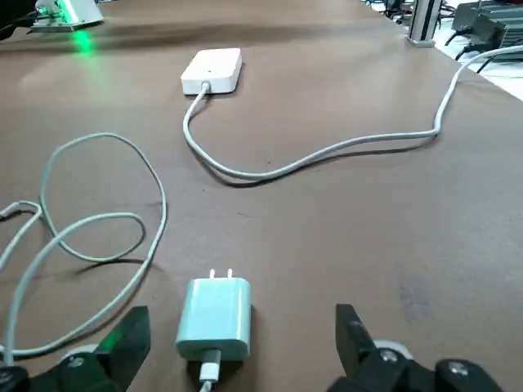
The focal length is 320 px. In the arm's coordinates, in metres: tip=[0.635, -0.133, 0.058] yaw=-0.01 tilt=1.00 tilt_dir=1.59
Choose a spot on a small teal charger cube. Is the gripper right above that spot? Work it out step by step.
Small teal charger cube: pixel (215, 322)
Going straight down, the gripper lands at: (252, 347)
Error right in the picture: about -0.020 m
Error up in the picture: about 0.011 m
Picture right, in the arm's axes = (cos(yaw), sin(yaw)) = (cos(-0.01), sin(-0.01)) = (1.000, -0.010)
Picture up, in the arm's axes = (-sin(yaw), cos(yaw)) = (0.010, 1.000)
Move = error right * picture right + error up * picture up = -0.020 * (1.000, -0.010) + 0.011 * (0.010, 1.000) = (-0.020, 0.011) m
Target = tip + move = (0.635, -0.133) + (-0.020, 0.011) = (0.615, -0.122) m
Distance to move = sqrt((-0.020)^2 + 0.011^2) = 0.023 m
Lined up (within 0.02 m)? 0.023 >= 0.02, so no
